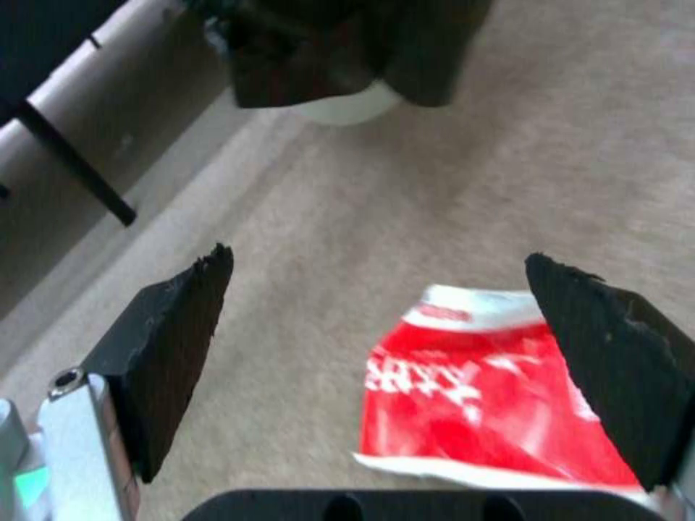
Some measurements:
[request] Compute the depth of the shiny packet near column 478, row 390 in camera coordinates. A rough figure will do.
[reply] 21 cm from the camera.
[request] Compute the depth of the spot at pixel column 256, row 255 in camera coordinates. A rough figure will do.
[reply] 41 cm from the camera.
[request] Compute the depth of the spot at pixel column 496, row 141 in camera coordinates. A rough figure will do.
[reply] 33 cm from the camera.
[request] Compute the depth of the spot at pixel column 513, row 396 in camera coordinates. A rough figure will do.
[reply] 20 cm from the camera.
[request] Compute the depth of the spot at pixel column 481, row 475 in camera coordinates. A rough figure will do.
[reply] 20 cm from the camera.
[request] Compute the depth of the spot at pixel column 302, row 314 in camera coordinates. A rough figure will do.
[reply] 34 cm from the camera.
